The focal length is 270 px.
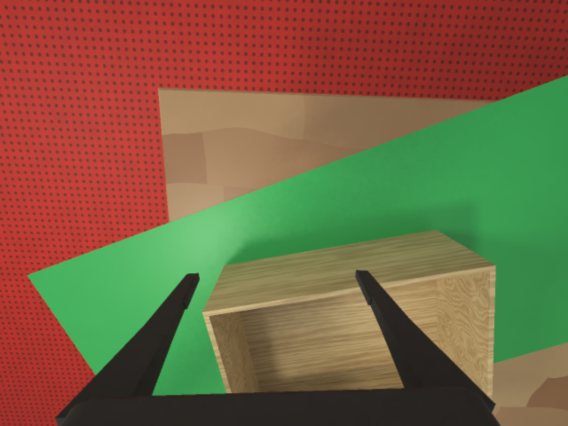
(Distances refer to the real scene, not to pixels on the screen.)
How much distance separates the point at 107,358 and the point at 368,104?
0.412 m

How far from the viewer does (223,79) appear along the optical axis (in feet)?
2.873

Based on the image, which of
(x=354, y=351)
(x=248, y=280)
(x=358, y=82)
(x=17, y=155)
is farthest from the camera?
(x=17, y=155)

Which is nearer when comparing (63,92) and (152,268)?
(152,268)

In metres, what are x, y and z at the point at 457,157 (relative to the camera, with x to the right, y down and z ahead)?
(0.171, -0.055, 0.267)

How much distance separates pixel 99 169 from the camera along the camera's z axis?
0.951 metres

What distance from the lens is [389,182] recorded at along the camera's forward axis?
0.896 feet

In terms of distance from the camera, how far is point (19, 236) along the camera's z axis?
3.333ft

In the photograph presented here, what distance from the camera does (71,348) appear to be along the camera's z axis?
1149mm

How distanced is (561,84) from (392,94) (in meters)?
0.702

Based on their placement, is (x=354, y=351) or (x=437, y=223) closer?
(x=437, y=223)

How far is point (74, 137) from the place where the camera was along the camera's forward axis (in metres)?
0.922

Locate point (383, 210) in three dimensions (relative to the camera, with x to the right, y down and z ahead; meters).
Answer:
(0.104, -0.002, 0.281)

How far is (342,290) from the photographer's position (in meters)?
0.211

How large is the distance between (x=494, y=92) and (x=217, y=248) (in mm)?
1062

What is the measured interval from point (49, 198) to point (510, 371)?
1.325 metres

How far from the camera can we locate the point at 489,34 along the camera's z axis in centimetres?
84.3
